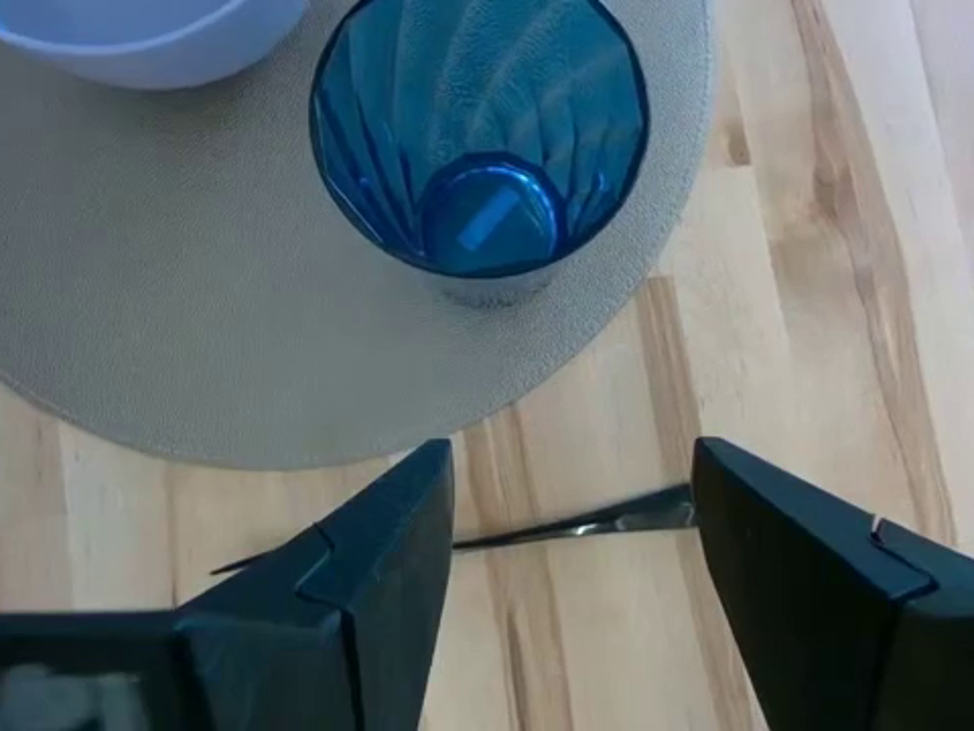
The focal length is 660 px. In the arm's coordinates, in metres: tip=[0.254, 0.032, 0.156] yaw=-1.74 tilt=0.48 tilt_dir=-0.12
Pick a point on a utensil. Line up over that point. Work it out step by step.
Utensil: at (550, 530)
Going straight down, the gripper lands at: (562, 454)
Error right in the picture ≈ -0.004 m
Error up in the picture ≈ -0.031 m
Picture right, in the arm's axes = (cos(yaw), sin(yaw)) = (cos(-1.74), sin(-1.74)) = (-0.168, -0.986)
Picture up, in the arm's axes = (-sin(yaw), cos(yaw)) = (0.986, -0.168)
Move = error right × picture right + error up × picture up = -0.004 × (-0.168, -0.986) + (-0.031) × (0.986, -0.168) = (-0.030, 0.009) m
Target = tip + move = (0.254, 0.032) + (-0.030, 0.009) = (0.224, 0.041) m
Length of the move = √((-0.030)² + 0.009²) = 0.031 m
Lined up already (within 0.02 m)? 0.031 ≥ 0.02, so no
